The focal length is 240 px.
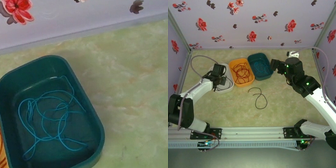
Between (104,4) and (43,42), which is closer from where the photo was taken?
(104,4)

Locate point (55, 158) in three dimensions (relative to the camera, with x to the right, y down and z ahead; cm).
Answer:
(-5.2, 13.4, 43.6)

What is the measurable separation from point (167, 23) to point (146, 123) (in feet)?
0.842

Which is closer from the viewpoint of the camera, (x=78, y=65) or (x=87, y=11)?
(x=78, y=65)

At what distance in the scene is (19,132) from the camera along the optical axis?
0.473 m

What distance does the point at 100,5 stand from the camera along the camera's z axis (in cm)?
58.2

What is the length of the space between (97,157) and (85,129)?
7.3 cm

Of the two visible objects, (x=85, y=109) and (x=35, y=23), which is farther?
(x=35, y=23)

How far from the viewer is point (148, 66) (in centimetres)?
51.6

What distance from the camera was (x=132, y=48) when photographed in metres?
0.552

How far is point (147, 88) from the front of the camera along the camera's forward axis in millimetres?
488

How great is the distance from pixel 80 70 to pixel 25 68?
0.125 m

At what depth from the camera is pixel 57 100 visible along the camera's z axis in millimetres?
505

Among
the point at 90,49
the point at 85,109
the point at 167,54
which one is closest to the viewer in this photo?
the point at 85,109

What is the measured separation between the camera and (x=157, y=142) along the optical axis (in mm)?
427

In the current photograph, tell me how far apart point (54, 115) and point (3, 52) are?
0.281m

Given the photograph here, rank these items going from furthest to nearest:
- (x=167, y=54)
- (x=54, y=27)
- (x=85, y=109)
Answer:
(x=54, y=27) → (x=167, y=54) → (x=85, y=109)

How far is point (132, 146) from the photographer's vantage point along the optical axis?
0.430m

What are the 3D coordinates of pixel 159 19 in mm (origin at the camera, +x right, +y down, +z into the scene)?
(182, -159, 604)

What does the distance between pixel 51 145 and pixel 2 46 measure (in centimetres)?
35.1

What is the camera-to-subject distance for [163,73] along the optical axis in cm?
50.0

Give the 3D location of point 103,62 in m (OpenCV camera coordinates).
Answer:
(0.042, -0.050, 0.546)

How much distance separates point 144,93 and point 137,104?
1.10 inches
